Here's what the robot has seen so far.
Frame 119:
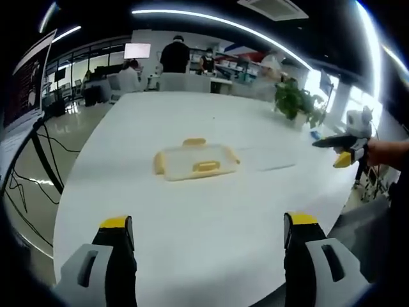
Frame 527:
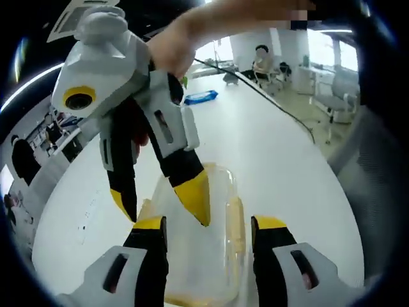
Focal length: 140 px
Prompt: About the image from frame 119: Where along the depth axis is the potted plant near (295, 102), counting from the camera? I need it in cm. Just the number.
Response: 64.7

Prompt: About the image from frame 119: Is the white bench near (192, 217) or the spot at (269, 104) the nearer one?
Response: white bench near (192, 217)

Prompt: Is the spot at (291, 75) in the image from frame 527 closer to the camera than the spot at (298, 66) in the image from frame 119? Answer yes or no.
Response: yes

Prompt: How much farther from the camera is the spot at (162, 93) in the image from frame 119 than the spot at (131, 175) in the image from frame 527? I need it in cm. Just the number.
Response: 76.2

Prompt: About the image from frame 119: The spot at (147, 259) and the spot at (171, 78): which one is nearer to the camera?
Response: spot at (147, 259)

